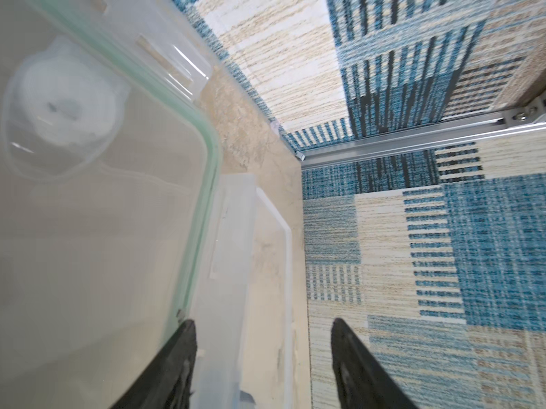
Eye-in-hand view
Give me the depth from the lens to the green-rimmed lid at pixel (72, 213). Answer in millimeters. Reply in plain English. The camera's distance to the green-rimmed lid at pixel (72, 213) comes out to 96 millimeters.
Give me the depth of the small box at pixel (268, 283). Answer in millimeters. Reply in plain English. The camera's distance to the small box at pixel (268, 283) comes out to 280 millimeters.
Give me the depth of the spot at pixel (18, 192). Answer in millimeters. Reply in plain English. The camera's distance to the spot at pixel (18, 192) comes out to 81 millimeters.
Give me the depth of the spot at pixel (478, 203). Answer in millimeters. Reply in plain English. The camera's distance to the spot at pixel (478, 203) comes out to 392 millimeters.
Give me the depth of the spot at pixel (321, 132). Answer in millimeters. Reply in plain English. The camera's distance to the spot at pixel (321, 132) comes out to 434 millimeters.
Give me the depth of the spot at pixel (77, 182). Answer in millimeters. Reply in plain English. The camera's distance to the spot at pixel (77, 182) comes out to 98 millimeters.
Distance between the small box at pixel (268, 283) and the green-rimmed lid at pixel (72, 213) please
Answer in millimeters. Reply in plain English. The segment joining the small box at pixel (268, 283) and the green-rimmed lid at pixel (72, 213) has a length of 218 millimeters.
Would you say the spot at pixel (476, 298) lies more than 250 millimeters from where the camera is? Yes
